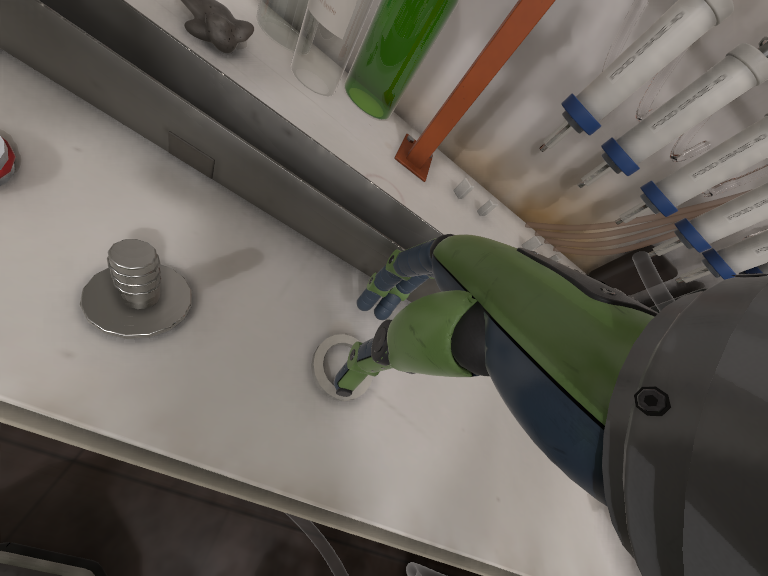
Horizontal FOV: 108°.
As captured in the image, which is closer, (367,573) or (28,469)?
(28,469)

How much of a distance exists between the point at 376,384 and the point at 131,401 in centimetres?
14.9

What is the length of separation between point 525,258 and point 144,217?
23.5cm

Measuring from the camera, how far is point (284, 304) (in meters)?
0.216

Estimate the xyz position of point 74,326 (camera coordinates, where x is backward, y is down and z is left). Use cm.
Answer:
(-14.6, 2.0, 16.2)

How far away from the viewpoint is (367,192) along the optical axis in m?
0.274

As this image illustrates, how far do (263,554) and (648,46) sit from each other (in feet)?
4.182

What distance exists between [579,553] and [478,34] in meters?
0.635

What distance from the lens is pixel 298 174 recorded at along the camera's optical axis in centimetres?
27.7

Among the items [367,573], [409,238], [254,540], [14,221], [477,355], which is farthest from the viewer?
[367,573]

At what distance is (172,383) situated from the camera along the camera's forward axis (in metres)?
0.157

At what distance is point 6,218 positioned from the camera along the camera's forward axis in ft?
0.500

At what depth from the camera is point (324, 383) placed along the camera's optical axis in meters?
0.198

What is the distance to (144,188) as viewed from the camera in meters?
0.201

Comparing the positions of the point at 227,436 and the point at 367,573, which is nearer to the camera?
the point at 227,436

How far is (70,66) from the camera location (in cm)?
19.1

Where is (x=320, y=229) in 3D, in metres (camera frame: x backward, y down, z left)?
(-0.247, -0.052, 0.056)

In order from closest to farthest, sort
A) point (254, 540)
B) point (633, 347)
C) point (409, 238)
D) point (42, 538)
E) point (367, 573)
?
1. point (633, 347)
2. point (409, 238)
3. point (42, 538)
4. point (254, 540)
5. point (367, 573)

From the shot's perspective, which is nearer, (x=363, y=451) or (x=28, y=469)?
(x=363, y=451)

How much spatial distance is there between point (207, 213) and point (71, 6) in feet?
0.620

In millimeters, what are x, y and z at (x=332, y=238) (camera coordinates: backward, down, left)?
(-252, -44, 46)

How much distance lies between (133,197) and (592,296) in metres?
0.264

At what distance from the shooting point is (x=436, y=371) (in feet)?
0.307
